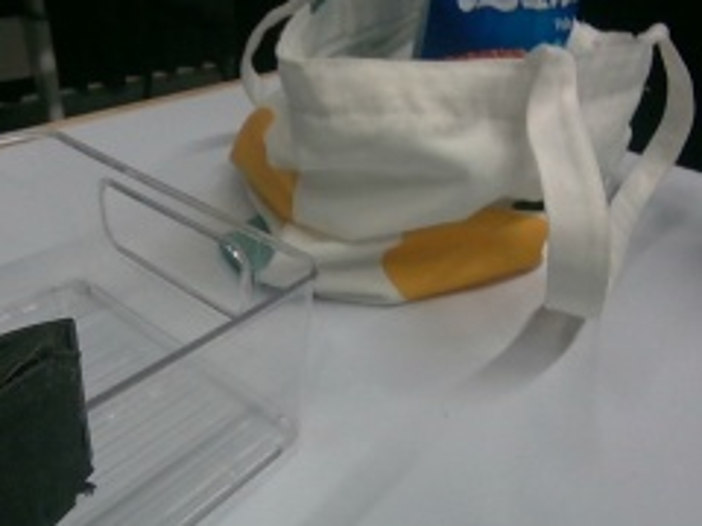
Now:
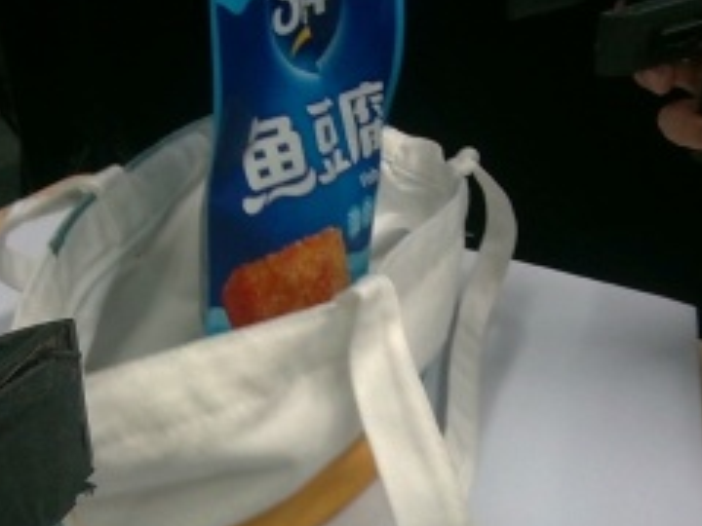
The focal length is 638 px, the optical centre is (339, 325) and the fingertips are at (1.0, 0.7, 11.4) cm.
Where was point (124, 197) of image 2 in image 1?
[362, 0]
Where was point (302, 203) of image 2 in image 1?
[504, 18]
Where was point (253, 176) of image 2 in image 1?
out of view
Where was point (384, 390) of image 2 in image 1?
[553, 128]
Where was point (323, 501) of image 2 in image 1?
[479, 262]
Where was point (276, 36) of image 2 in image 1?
out of view
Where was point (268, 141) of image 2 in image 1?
out of view
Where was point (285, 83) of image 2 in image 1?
out of view
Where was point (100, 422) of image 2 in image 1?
[336, 97]
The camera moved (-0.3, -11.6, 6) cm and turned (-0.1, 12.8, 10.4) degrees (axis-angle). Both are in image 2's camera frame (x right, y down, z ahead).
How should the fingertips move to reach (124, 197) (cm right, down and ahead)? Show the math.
In image 1: (362, 0)
Lens distortion: small
Without the rotation = (362, 0) rotated by (0.1, -12.8, -10.4) degrees = (157, 4)
Disparity in y = 4 - 197 = -193 px
Pixels from centre = 4 - 325 = -321 px
Depth = (focal length * move down - pixels from centre * move ahead) / disparity = (638 * (-11.6) - (-321) * 6) / (-193) = (-7400.8 - (-1926)) / (-193) = -5474.8 / (-193) = 28.4 cm
Right of the camera = (x - centre x) * depth / focal length = (124 - 339) * 28.4 / 638 = -9.6 cm
Down from the camera = (y - centre y) * depth / focal length = (197 - 325) * 28.4 / 638 = -5.7 cm
Offset = (right, down, depth) - fingertips = (-9.6, -5.7, 28.4) - (1.0, 0.7, 11.4) = (-10.6, -6.4, 17.0) cm
Between the fingers? no
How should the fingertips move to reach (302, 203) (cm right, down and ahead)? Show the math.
In image 1: (504, 18)
Lens distortion: small
Without the rotation = (504, 18) rotated by (0.1, -12.8, -10.4) degrees = (302, 12)
Disparity in y = 12 - 203 = -191 px
Pixels from centre = 12 - 325 = -313 px
Depth = (focal length * move down - pixels from centre * move ahead) / disparity = (638 * (-11.6) - (-313) * 6) / (-191) = (-7400.8 - (-1878)) / (-191) = -5522.8 / (-191) = 28.9 cm
Right of the camera = (x - centre x) * depth / focal length = (302 - 339) * 28.9 / 638 = -1.7 cm
Down from the camera = (y - centre y) * depth / focal length = (203 - 325) * 28.9 / 638 = -5.5 cm
Offset = (right, down, depth) - fingertips = (-1.7, -5.5, 28.9) - (1.0, 0.7, 11.4) = (-2.7, -6.2, 17.5) cm
Between the fingers? no
